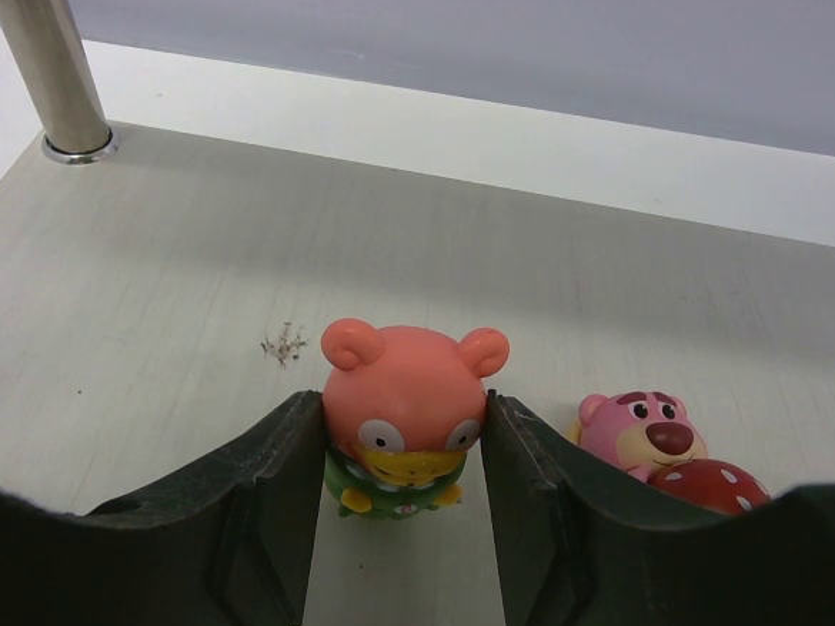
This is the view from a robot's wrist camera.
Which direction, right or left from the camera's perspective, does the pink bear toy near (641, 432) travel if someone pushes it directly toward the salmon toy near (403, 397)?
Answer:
left
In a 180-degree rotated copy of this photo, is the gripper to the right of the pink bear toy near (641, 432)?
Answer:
yes
